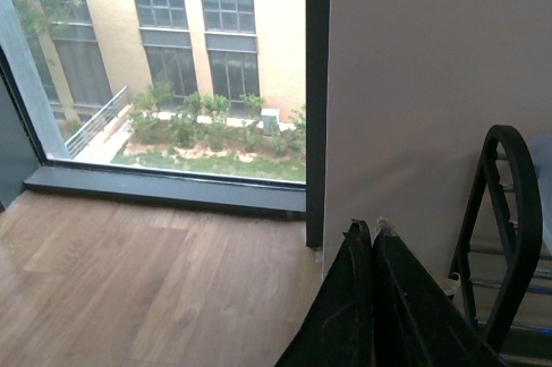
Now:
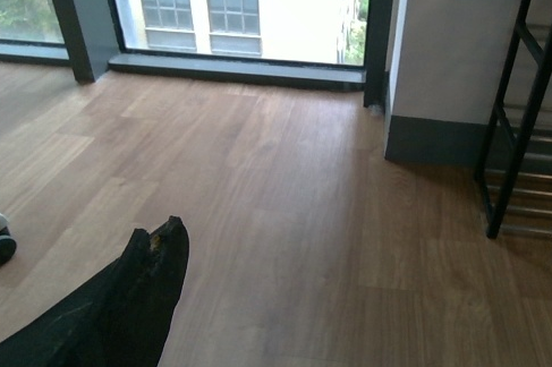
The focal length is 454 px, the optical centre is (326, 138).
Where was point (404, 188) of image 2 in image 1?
hidden
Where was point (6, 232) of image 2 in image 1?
out of view
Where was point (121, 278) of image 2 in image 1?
on the gripper
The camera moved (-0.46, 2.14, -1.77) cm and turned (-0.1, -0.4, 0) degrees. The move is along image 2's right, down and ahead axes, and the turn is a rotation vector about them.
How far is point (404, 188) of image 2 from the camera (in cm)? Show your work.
In image 1: hidden, so can't triangulate
Estimated depth ≈ 89.3 cm
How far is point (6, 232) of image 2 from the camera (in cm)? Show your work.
In image 1: out of view, so can't triangulate
Estimated depth ≈ 77.4 cm
